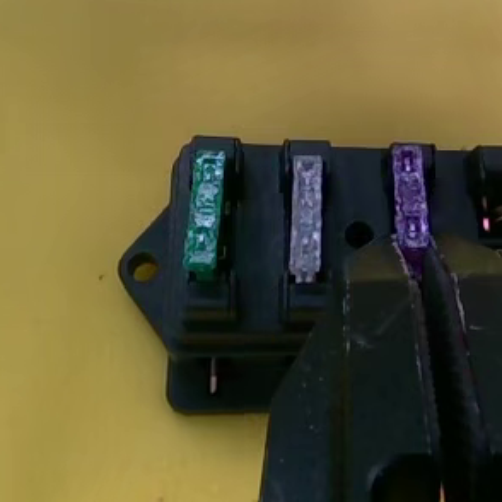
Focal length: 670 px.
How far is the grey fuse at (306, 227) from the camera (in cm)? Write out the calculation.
Physical span ≈ 2.3 cm
Opposite edges: (304, 282), (309, 154)
Span in pixels = √((309 − 304)² + (282 − 154)²) = 128 px
Depth = focal length × physical span / span in pixels = 670 × 2.3 / 128 = 12.0 cm
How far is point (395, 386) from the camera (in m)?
0.062
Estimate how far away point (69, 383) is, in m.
0.113
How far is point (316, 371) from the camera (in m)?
0.067
